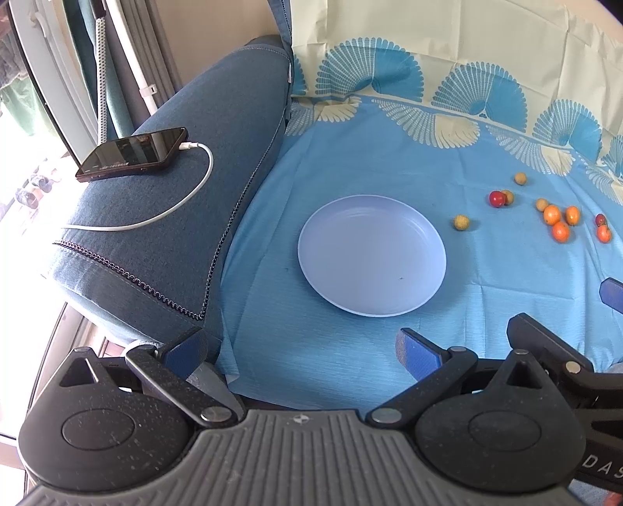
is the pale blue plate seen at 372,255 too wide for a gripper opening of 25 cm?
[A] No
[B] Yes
A
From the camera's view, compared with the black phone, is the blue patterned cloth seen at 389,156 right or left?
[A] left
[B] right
B
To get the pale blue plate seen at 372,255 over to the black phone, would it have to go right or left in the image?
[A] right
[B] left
B
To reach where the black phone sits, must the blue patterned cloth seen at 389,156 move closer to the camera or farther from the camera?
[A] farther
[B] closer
B
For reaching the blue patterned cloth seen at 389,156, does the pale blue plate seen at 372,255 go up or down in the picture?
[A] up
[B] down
A
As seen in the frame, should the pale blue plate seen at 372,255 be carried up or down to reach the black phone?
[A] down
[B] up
B
